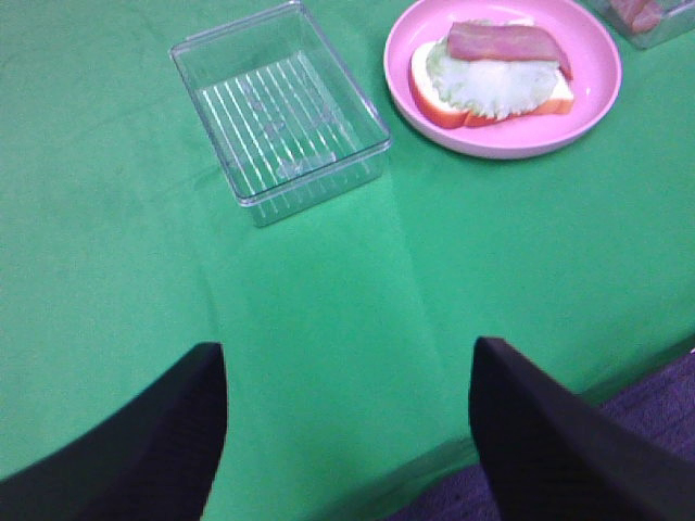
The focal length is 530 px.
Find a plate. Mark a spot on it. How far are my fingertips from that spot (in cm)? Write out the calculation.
Where the fingertips would meet: at (344, 377), depth: about 12.1 cm
Plate: at (527, 136), depth: about 47.7 cm
Forward = object depth - fingertip depth = 47.7 - 12.1 = 35.6 cm
Right of the fingertips: about 16.1 cm
Down from the fingertips: about -12.1 cm
Total distance = sqrt(forward^2 + right^2 + down^2) = sqrt(35.6^2 + 16.1^2 + (-12.1)^2) = 40.9 cm
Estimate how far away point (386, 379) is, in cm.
38.1
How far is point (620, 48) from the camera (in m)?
0.535
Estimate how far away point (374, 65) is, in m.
0.535
